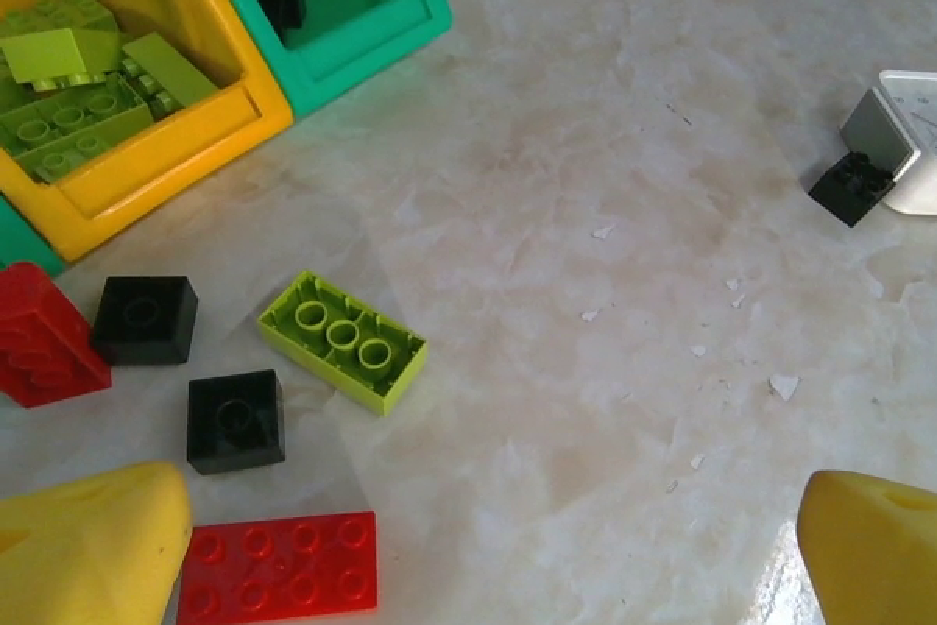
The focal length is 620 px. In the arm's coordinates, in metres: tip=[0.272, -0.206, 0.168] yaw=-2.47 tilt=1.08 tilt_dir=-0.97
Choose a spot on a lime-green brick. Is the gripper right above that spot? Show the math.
Lime-green brick: pixel (323, 329)
Where the gripper would land: (434, 622)
Gap right in the picture: about -0.054 m
Gap up in the picture: about 0.106 m
Picture right, in the arm's axes = (cos(yaw), sin(yaw)) = (cos(-2.47), sin(-2.47)) = (-0.783, -0.622)
Picture up, in the arm's axes = (-sin(yaw), cos(yaw)) = (0.622, -0.783)
Move = gap right * picture right + gap up * picture up = -0.054 * (-0.783, -0.622) + 0.106 * (0.622, -0.783) = (0.108, -0.049) m
New position = tip + move = (0.272, -0.206) + (0.108, -0.049) = (0.380, -0.255) m
Length of the move = sqrt(0.108^2 + (-0.049)^2) = 0.119 m
Lined up (within 0.02 m)? 0.119 >= 0.02, so no
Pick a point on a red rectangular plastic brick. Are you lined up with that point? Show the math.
Red rectangular plastic brick: pixel (50, 363)
Where the gripper would land: (434, 622)
Gap right in the picture: about -0.148 m
Gap up in the picture: about 0.078 m
Picture right, in the arm's axes = (cos(yaw), sin(yaw)) = (cos(-2.47), sin(-2.47)) = (-0.783, -0.622)
Picture up, in the arm's axes = (-sin(yaw), cos(yaw)) = (0.622, -0.783)
Move = gap right * picture right + gap up * picture up = -0.148 * (-0.783, -0.622) + 0.078 * (0.622, -0.783) = (0.164, 0.031) m
New position = tip + move = (0.272, -0.206) + (0.164, 0.031) = (0.436, -0.175) m
Length of the move = sqrt(0.164^2 + 0.031^2) = 0.167 m
Lined up (within 0.02 m)? 0.167 >= 0.02, so no
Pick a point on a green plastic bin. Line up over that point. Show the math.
Green plastic bin: pixel (345, 41)
Where the gripper would land: (434, 622)
Gap right in the picture: about -0.064 m
Gap up in the picture: about 0.260 m
Picture right, in the arm's axes = (cos(yaw), sin(yaw)) = (cos(-2.47), sin(-2.47)) = (-0.783, -0.622)
Picture up, in the arm's axes = (-sin(yaw), cos(yaw)) = (0.622, -0.783)
Move = gap right * picture right + gap up * picture up = -0.064 * (-0.783, -0.622) + 0.260 * (0.622, -0.783) = (0.212, -0.164) m
New position = tip + move = (0.272, -0.206) + (0.212, -0.164) = (0.484, -0.370) m
Length of the move = sqrt(0.212^2 + (-0.164)^2) = 0.268 m
Lined up before moving (within 0.02 m)? 0.268 >= 0.02, so no
